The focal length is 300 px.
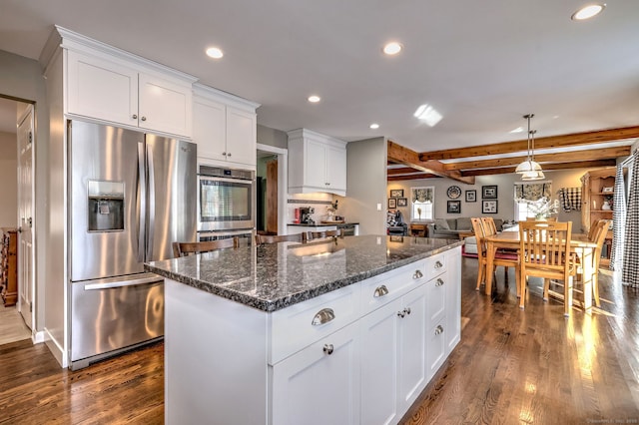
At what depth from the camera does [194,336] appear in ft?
3.74

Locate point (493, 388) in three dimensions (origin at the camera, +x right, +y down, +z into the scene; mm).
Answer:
(1082, 1094, 1877)

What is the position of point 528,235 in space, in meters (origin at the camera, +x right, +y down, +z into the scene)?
(2.36, 0.26, 3.41)

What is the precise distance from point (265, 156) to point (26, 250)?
12.0 feet

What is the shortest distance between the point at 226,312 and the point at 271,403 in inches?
12.0

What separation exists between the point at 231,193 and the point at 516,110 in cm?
357

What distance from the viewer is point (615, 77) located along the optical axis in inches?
110

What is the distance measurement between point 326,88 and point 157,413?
2949 mm

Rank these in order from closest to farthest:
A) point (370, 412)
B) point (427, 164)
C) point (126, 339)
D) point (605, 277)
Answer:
point (370, 412) < point (126, 339) < point (605, 277) < point (427, 164)

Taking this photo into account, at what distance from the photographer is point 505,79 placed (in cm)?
284

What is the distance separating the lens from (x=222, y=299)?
102 centimetres

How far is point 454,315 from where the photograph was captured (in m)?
2.37

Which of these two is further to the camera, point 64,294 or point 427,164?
point 427,164

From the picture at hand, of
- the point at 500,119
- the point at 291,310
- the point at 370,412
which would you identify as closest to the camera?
the point at 291,310

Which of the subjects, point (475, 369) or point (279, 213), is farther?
point (279, 213)

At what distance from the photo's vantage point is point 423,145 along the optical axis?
5734mm

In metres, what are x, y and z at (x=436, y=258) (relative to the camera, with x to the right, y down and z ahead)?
(0.78, 0.31, 2.00)

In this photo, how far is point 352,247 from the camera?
1946 mm

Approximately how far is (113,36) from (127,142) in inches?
28.8

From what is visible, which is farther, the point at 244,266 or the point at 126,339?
the point at 126,339

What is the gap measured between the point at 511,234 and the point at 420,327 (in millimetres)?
3588

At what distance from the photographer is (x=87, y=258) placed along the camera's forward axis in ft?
7.08

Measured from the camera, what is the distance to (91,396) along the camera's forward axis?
5.92 ft
